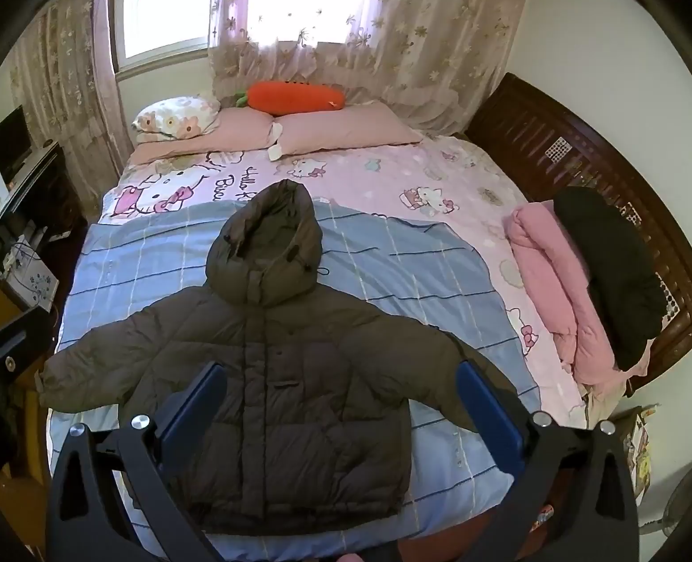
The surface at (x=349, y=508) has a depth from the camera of 0.359 meters.
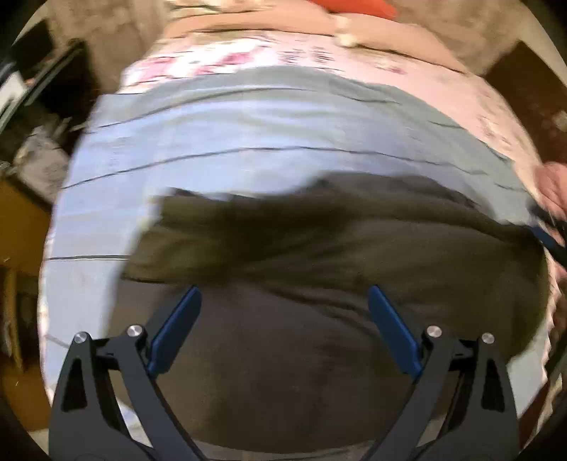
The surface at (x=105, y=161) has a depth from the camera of 0.322 meters.
